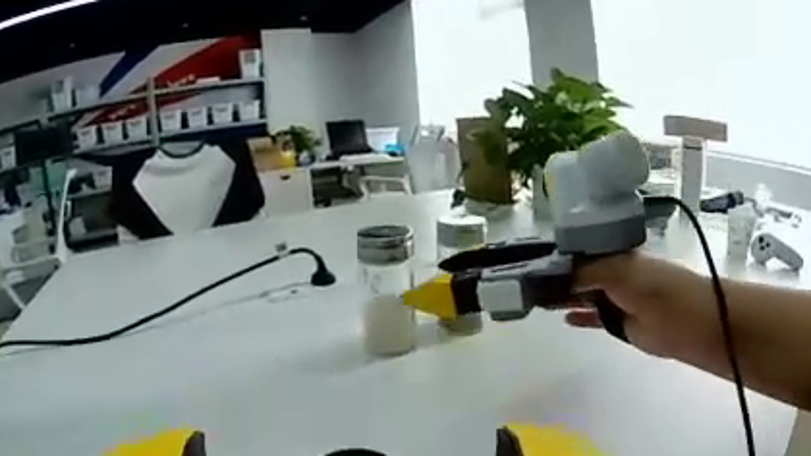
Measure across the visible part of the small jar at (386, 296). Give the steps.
Real size ≈ 12.6 cm
Edge pixels: (384, 227), (389, 354)
Size in the image = √((389 - 384)² + (354 - 227)²) = 127 px
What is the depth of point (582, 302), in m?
0.27
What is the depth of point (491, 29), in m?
2.97
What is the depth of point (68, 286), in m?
0.67
